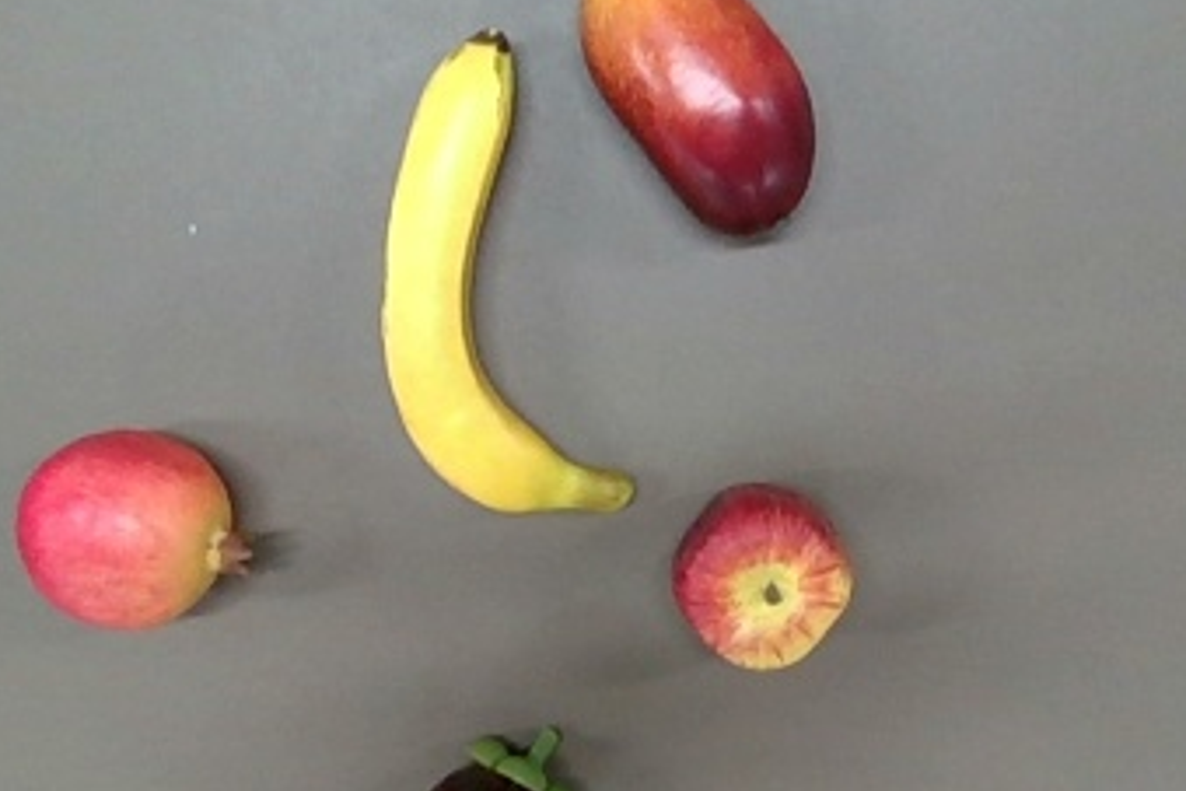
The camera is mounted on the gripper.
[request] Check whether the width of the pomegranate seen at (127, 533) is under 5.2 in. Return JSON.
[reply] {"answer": true}
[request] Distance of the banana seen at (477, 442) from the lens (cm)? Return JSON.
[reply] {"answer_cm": 52.9}
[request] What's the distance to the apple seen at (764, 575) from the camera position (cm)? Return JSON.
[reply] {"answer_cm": 50.9}
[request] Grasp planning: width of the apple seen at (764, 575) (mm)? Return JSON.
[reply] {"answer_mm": 65}
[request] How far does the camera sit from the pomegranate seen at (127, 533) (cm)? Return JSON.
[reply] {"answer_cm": 49.9}
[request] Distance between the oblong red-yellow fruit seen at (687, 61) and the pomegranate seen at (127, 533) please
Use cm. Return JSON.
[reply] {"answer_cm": 26.6}
